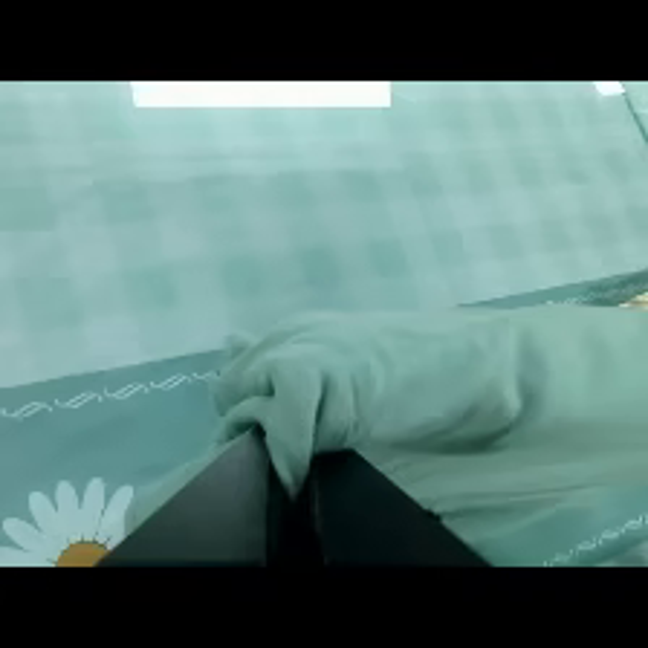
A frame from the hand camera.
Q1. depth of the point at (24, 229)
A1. roughly 50.2 cm

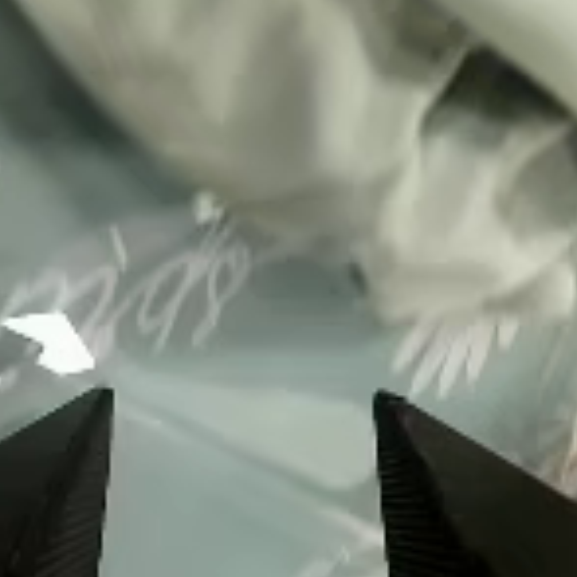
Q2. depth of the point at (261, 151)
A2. roughly 19.1 cm

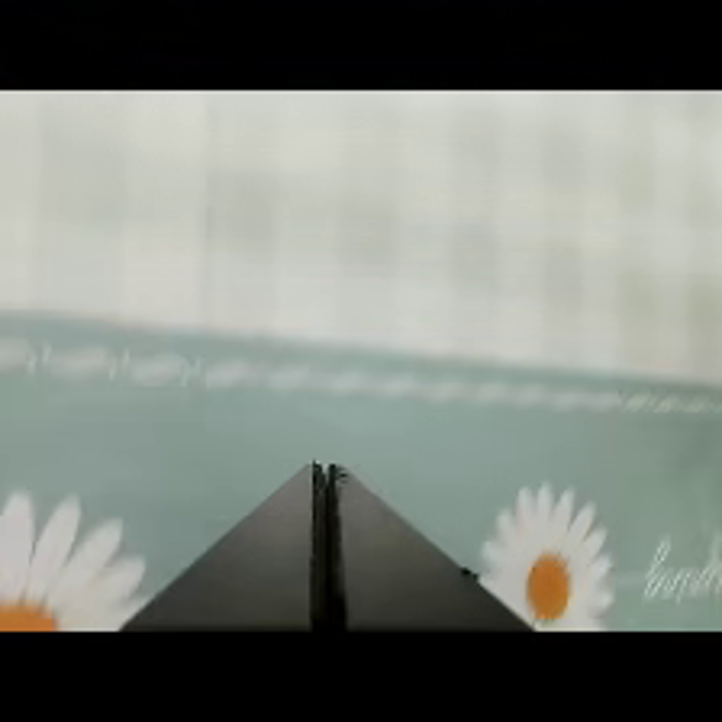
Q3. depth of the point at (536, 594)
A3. roughly 47.0 cm

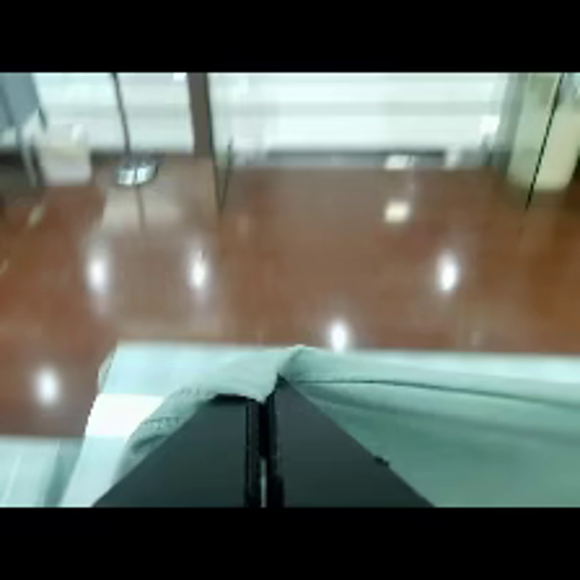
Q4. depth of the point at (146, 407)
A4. roughly 91.1 cm

